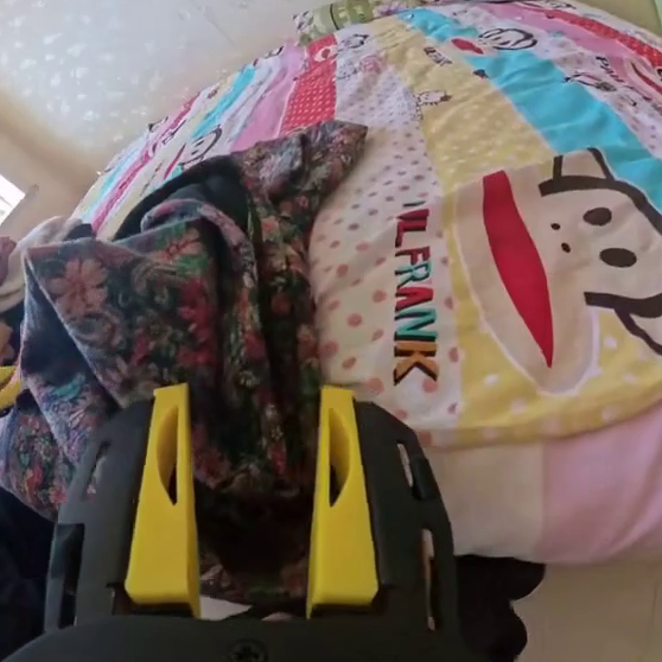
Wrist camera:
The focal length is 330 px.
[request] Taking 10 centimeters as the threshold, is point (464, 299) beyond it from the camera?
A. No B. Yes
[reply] B
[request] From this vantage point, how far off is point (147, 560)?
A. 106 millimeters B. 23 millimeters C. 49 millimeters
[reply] C
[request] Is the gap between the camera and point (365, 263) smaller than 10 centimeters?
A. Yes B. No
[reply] B
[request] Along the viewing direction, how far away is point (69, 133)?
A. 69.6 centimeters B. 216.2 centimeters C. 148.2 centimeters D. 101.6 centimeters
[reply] C
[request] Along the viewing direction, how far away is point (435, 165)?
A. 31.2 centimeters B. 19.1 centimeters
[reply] A
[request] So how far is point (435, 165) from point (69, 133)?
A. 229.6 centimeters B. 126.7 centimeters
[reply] A
